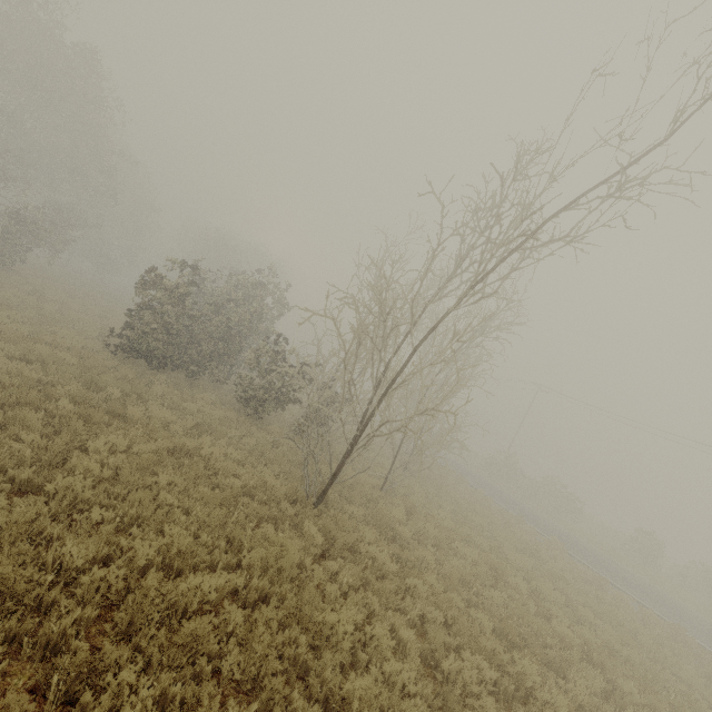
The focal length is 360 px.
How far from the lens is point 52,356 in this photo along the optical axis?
10.5 meters

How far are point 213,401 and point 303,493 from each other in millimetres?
7494

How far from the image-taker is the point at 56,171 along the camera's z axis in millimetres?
27688

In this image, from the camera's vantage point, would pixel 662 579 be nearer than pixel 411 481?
No

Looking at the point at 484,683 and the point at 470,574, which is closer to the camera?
the point at 484,683

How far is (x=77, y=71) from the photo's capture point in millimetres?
24078

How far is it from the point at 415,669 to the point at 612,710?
485 centimetres

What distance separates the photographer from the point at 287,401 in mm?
15055

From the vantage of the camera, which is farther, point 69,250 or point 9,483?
point 69,250

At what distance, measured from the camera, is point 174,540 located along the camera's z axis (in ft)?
18.3

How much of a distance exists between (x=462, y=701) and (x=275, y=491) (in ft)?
18.0

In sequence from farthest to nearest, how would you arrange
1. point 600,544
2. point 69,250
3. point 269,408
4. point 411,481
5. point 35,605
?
point 69,250 > point 600,544 > point 411,481 > point 269,408 > point 35,605

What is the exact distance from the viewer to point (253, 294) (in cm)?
2300

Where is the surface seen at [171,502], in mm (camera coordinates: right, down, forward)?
(-3503, 2783, 6773)

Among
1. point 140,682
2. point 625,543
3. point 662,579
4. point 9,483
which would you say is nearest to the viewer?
point 140,682

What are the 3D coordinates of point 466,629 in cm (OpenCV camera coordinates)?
(227, 561, 732)

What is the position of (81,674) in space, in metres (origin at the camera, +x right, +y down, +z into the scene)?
(-2.63, 3.05, 3.41)

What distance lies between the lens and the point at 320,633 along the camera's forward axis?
5.25 metres

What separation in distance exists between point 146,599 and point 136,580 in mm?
1052

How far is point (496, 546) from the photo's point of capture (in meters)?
12.8

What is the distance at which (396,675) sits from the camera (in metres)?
5.17

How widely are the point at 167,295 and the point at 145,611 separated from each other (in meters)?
12.2
